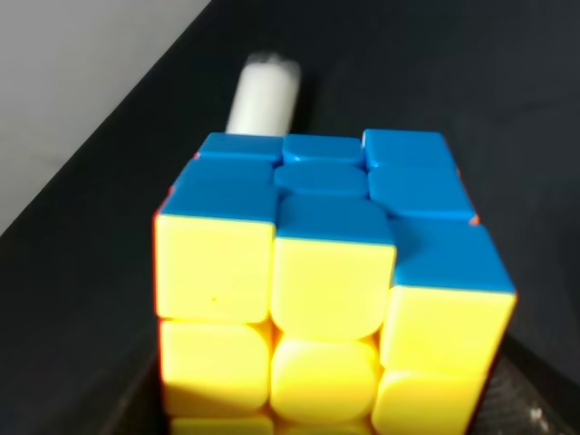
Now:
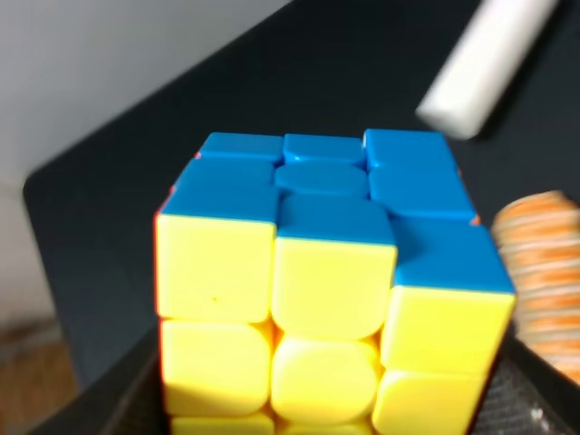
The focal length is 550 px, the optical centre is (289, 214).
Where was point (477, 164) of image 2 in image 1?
hidden
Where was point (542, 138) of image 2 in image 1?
hidden
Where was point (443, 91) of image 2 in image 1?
hidden
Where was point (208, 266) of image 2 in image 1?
moved
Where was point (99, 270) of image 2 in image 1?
out of view
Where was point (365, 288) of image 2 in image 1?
moved
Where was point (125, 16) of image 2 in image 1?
out of view
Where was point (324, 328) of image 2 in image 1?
moved
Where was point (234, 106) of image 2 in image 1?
[44, 269]
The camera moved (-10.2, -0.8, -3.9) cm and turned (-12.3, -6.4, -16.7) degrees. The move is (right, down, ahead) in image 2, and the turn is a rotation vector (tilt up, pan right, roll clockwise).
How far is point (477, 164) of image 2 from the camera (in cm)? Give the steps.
In image 1: hidden, so can't triangulate
Estimated depth ≈ 47.6 cm
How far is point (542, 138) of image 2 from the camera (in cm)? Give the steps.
In image 1: hidden, so can't triangulate
Estimated depth ≈ 46.2 cm
